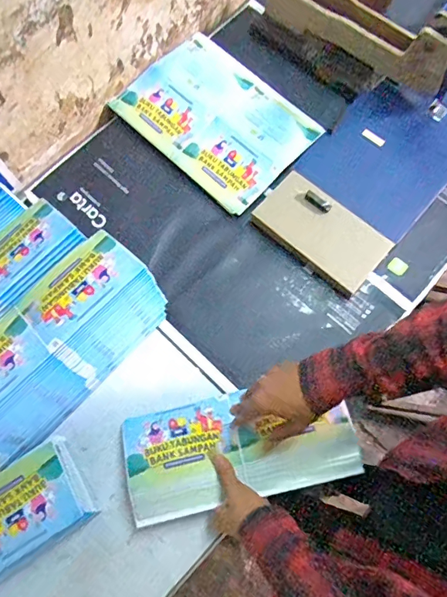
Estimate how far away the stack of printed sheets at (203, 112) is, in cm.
76.6
